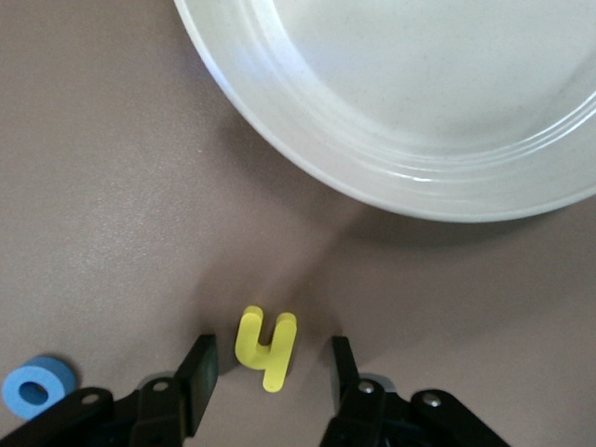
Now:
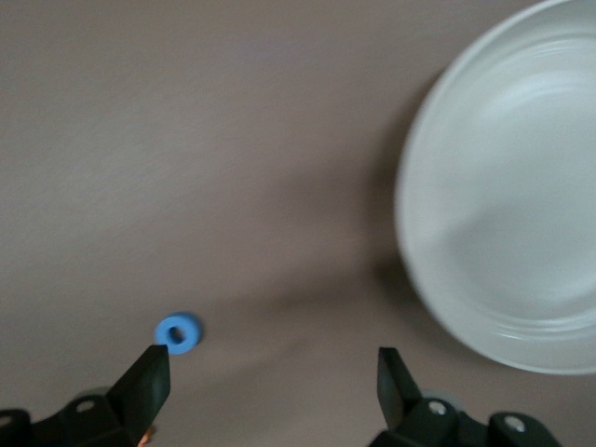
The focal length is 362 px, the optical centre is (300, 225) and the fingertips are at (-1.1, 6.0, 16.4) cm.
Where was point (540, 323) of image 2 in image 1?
[532, 138]
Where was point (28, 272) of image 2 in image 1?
out of view
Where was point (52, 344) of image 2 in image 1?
out of view
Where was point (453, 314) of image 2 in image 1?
[406, 193]
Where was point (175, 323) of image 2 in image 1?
[27, 378]
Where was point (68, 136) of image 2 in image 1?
out of view
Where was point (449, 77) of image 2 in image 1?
out of view
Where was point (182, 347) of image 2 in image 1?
[46, 408]
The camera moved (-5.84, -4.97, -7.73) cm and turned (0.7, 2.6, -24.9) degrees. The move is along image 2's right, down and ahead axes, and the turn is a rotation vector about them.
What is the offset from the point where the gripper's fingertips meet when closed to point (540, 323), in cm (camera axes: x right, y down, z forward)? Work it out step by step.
Same point in image 1: (532, 138)
Lens distortion: small
With the camera's turn undone = (532, 138) rotated by (-0.7, -2.6, 24.9) degrees = (523, 244)
Shift in y = 244 - 323 = -79 px
Pixels from centre = 244 - 225 = 19 px
Depth = (focal length * move down - pixels from centre * move ahead) / shift = (362 * (-4.97) - 19 * (-7.73)) / (-79) = (-1799.14 - (-146.87)) / (-79) = -1652.27 / (-79) = 20.9 cm
Right of the camera ≈ 14.1 cm
Down from the camera ≈ 5.8 cm
Offset = (right, down, depth) - fingertips = (14.1, 5.8, 20.9) - (-1.1, 6.0, 16.4) = (15.2, -0.2, 4.5) cm
Would the fingertips close on that exact spot? no
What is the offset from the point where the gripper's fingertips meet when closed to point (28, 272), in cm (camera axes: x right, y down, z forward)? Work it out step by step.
Same point in image 1: out of view, so can't triangulate
Estimated depth ≈ 22.0 cm
Right of the camera ≈ -16.8 cm
Down from the camera ≈ 2.9 cm
Offset = (right, down, depth) - fingertips = (-16.8, 2.9, 22.0) - (-1.1, 6.0, 16.4) = (-15.7, -3.1, 5.6) cm
Would the fingertips close on that exact spot? no
